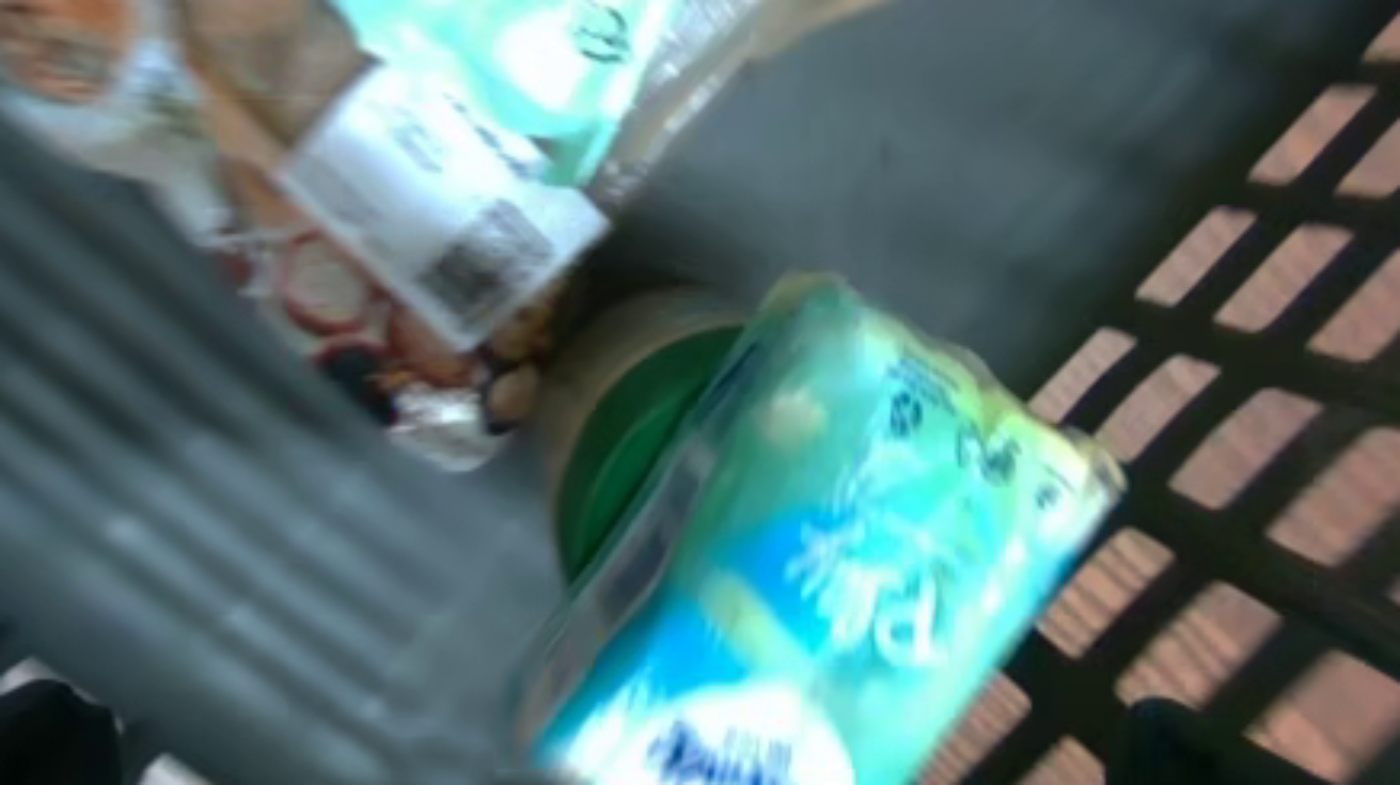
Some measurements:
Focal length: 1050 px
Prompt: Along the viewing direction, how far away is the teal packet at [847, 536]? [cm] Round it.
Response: 13

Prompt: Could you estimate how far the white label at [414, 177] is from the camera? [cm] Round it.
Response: 19

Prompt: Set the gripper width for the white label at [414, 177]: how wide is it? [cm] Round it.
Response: 5

